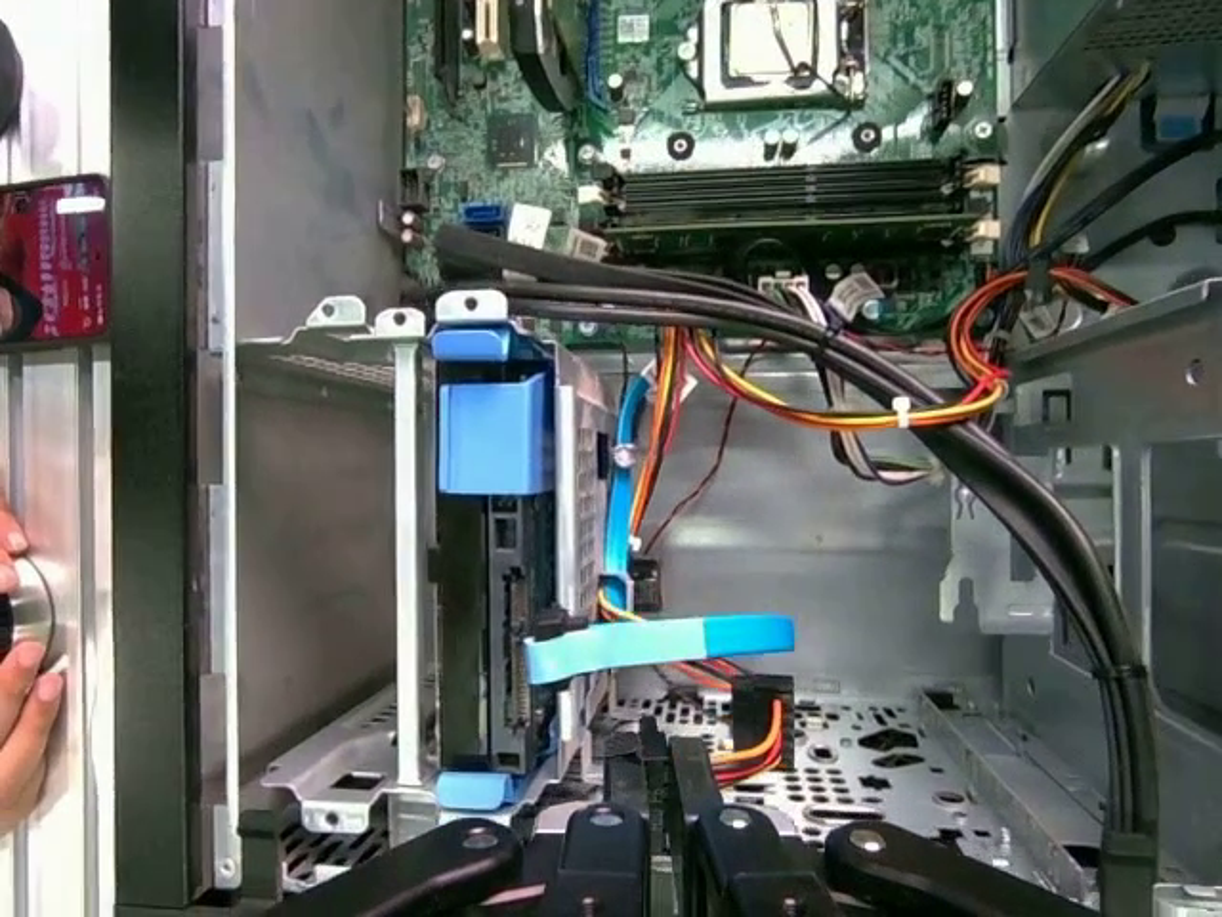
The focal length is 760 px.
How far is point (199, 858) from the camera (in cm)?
17.4
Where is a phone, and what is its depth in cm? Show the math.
Position in the image: (52, 220)
Edges: (55, 180), (55, 341)
Span in pixels = 341 - 180 = 161 px
Physical span: about 7.5 cm
Depth = focal length * physical span / span in pixels = 760 * 7.5 / 161 = 35.4 cm
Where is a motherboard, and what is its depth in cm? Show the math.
Position in the image: (753, 142)
Edges: (405, 168), (997, 168)
Span in pixels = 997 - 405 = 592 px
Physical span: about 23.7 cm
Depth = focal length * physical span / span in pixels = 760 * 23.7 / 592 = 30.4 cm
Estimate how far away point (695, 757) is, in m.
0.140
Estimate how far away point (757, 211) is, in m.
0.305
